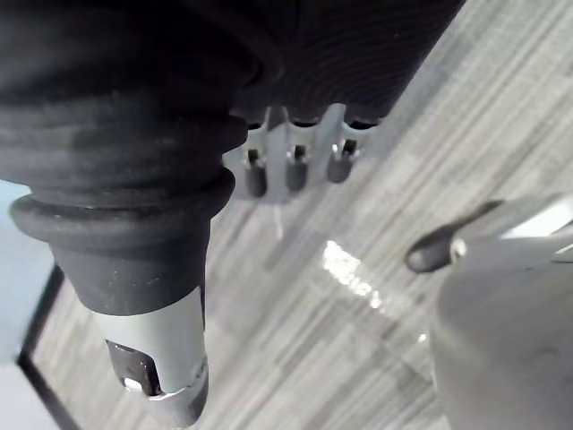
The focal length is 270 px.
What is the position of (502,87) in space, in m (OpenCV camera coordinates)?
(0.378, -0.235, 0.460)

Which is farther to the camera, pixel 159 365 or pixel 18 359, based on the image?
pixel 18 359

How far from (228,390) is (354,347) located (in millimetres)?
390

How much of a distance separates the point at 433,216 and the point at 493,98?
220mm

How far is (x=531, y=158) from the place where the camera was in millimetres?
455

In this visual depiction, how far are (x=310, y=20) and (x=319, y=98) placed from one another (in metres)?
0.033

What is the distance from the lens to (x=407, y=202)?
1.753 ft

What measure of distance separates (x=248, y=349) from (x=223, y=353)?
0.283ft

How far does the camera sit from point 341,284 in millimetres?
601

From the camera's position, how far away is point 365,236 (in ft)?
1.882

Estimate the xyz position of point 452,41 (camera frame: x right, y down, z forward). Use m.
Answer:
(0.308, -0.329, 0.484)

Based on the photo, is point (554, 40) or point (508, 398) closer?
point (508, 398)

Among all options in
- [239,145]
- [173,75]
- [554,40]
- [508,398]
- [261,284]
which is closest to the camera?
[173,75]

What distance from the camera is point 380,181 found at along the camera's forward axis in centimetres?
55.1

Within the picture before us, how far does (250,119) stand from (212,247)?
664mm

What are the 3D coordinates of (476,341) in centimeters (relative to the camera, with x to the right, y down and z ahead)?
(13.1, 7.7, 18.1)

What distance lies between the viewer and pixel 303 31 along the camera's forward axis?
2.58 inches

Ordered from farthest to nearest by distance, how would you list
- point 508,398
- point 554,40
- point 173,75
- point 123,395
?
point 123,395, point 554,40, point 508,398, point 173,75

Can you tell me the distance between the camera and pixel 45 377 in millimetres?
1037

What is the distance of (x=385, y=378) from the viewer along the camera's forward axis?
57.6 centimetres

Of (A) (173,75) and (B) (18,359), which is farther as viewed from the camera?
(B) (18,359)

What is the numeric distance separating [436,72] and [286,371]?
0.715 meters

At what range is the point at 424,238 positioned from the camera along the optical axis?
1.723 feet
